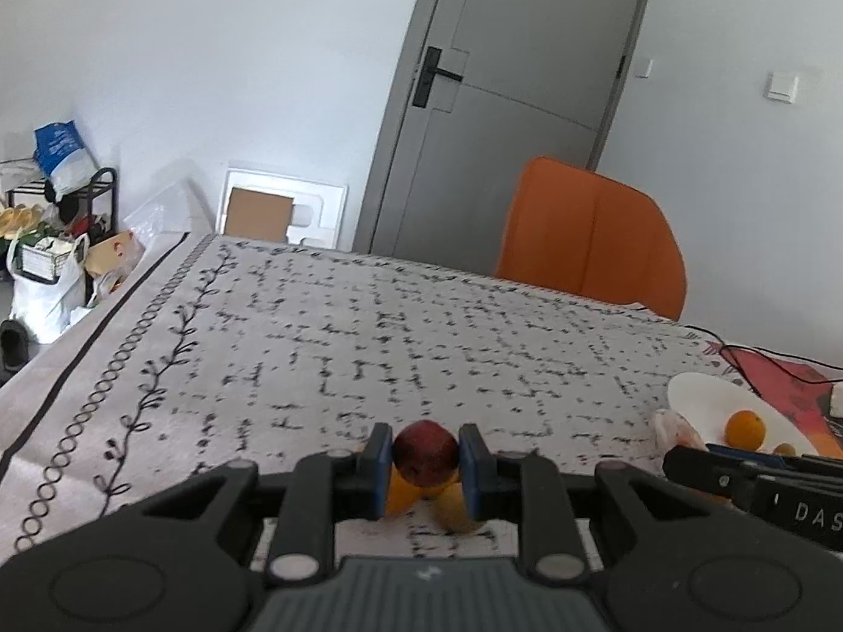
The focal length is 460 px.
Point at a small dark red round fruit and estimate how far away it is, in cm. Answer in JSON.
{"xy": [424, 449], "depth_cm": 13.2}
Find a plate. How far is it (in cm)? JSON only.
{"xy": [705, 399], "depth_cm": 37.1}
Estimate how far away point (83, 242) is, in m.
1.20
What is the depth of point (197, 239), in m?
0.44
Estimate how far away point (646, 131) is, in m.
1.44
